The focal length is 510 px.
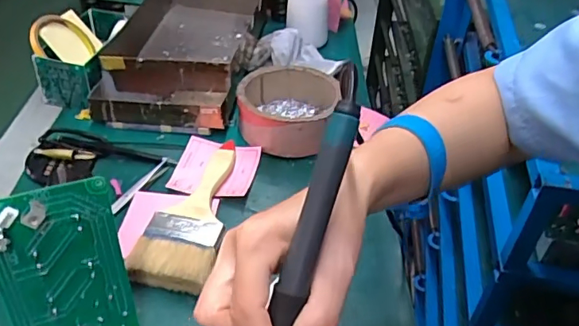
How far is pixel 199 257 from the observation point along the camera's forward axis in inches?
17.37

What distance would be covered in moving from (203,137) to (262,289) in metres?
0.39

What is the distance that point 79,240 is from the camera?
34.1cm

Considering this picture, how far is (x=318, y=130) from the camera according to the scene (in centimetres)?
56.0

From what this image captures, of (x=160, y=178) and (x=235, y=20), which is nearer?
(x=160, y=178)

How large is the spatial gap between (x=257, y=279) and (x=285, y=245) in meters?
0.02

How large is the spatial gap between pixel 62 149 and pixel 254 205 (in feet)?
0.70

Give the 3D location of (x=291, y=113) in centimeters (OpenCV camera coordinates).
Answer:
(0.3, -6.3, 64.4)

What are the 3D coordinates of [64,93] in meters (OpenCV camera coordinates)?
(-0.273, -0.084, 0.613)

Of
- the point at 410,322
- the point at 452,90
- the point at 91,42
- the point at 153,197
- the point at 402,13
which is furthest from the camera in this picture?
the point at 402,13

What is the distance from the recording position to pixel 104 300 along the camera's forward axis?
0.37m

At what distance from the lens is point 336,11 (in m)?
0.80

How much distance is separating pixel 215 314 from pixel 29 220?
15.0cm

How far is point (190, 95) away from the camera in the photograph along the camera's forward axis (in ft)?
1.97

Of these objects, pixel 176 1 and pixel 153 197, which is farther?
pixel 176 1

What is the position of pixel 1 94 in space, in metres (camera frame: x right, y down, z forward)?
(-0.362, -0.087, 0.639)

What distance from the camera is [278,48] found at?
69.5cm

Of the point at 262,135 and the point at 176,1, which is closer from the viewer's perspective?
the point at 262,135

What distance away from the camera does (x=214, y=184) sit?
521mm

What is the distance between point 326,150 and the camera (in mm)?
230

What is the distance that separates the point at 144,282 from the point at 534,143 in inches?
12.81

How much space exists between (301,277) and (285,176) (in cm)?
33.7

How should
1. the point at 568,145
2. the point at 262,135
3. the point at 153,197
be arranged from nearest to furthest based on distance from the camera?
the point at 568,145, the point at 153,197, the point at 262,135
